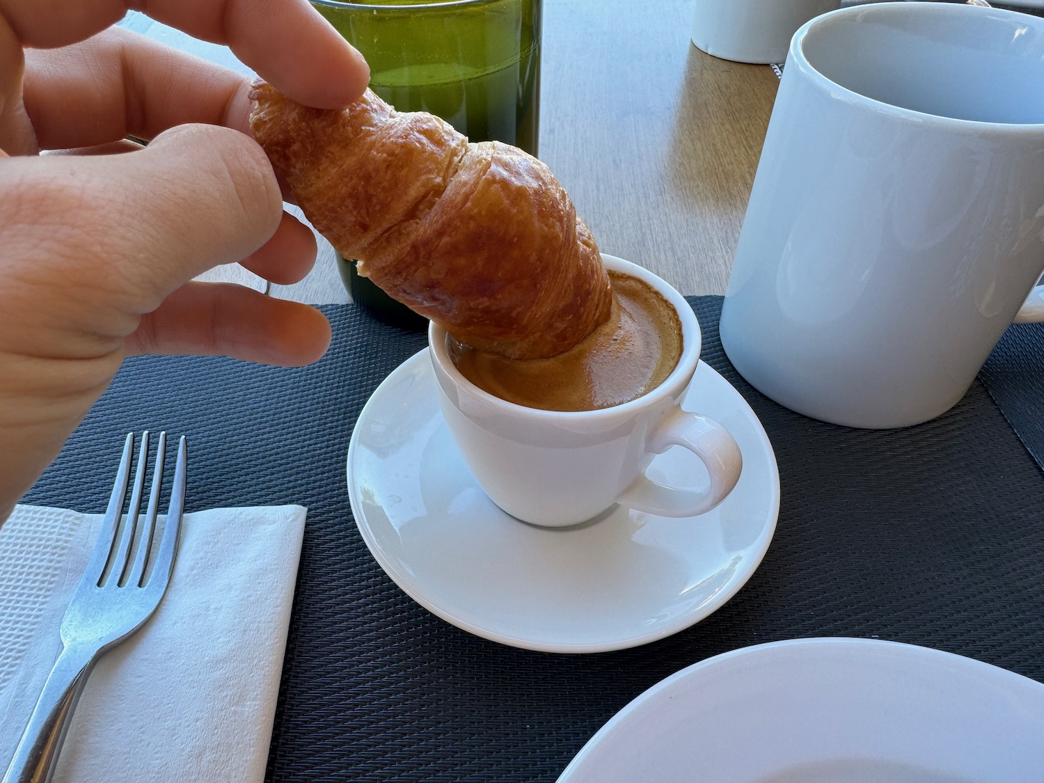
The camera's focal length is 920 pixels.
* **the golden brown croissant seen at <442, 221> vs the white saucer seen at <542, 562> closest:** The golden brown croissant.
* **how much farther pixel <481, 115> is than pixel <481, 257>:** 8.4 cm.
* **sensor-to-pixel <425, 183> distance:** 20.1 cm.
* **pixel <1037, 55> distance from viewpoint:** 27.0 cm.
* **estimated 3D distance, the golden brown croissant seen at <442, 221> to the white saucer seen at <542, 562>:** 9.4 cm.
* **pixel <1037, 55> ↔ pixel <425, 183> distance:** 19.3 cm.
